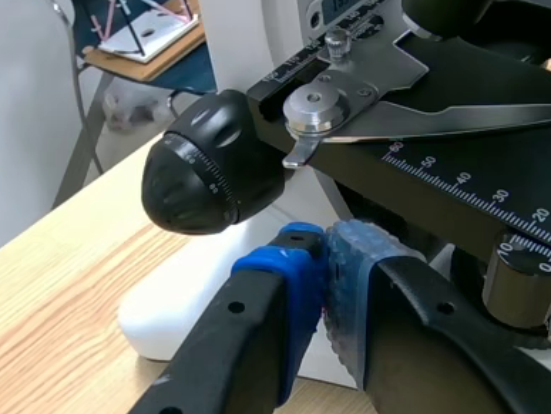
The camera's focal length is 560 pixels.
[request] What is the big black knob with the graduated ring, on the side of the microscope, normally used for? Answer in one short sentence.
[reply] It is turned to adjust the microscope's focus.
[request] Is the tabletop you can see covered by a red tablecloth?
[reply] No, it's bare wood grain.
[request] Kindly provide the distance between the black knob at pixel (212, 164) and the stage clip at pixel (429, 114). (in centimeters) Answer in a sentence.
[reply] My estimate is 10 cm.
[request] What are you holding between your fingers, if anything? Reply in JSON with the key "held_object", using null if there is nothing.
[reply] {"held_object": null}
[request] Compute the depth of the black knob at pixel (212, 164) in camera coordinates. (in centimeters) Tell me briefly.
[reply] Roughly 22 cm from the viewpoint.
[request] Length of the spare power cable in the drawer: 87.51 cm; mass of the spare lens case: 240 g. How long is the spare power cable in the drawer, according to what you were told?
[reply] 87.51 cm
